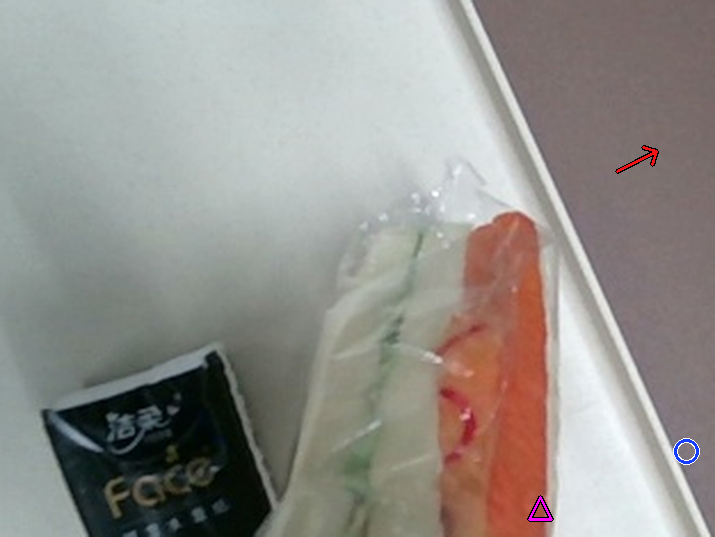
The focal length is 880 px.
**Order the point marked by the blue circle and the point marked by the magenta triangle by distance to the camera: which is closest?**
the point marked by the magenta triangle

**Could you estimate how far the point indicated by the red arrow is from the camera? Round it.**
30 centimeters

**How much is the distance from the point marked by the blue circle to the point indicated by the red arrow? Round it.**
11 centimeters

